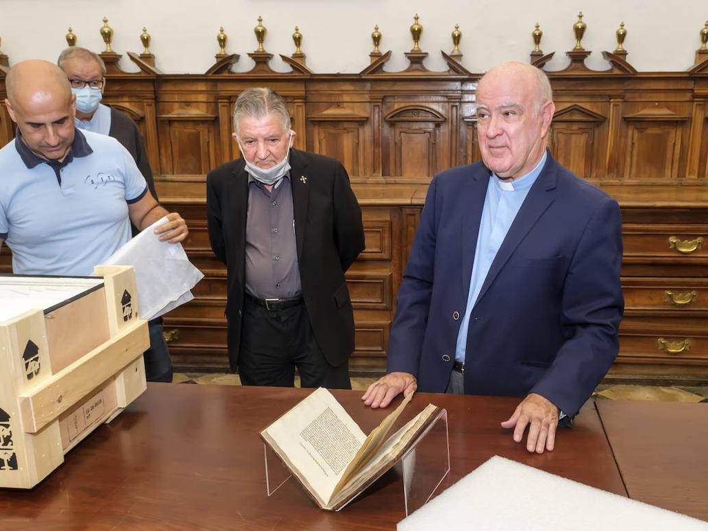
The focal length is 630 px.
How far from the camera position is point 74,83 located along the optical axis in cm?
332

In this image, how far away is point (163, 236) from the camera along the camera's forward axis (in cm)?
218

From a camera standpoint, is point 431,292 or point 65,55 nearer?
point 431,292

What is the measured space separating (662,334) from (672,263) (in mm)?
487

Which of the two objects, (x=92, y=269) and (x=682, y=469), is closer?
(x=682, y=469)

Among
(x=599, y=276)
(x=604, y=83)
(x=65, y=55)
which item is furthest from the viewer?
(x=604, y=83)

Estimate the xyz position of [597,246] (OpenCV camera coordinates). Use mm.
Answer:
(671, -52, 1739)

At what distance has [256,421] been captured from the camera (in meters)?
1.62

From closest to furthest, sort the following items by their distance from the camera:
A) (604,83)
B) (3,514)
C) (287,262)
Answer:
(3,514) < (287,262) < (604,83)

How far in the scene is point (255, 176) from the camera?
103 inches

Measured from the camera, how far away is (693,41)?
4460mm

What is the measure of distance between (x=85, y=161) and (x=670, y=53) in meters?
4.08

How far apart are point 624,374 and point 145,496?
3.64 metres

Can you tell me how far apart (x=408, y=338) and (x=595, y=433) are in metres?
0.61

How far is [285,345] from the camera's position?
280 cm

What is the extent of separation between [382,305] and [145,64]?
2514 millimetres

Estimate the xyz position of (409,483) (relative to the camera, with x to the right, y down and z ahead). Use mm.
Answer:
(111, 437, 1273)

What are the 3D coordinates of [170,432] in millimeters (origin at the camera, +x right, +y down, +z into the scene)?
(-456, 414, 1584)

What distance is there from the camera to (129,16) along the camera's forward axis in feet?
15.9

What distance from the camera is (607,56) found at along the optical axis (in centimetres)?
446

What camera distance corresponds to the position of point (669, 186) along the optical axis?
4528 mm

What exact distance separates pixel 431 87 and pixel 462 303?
315cm

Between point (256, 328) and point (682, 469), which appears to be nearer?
point (682, 469)
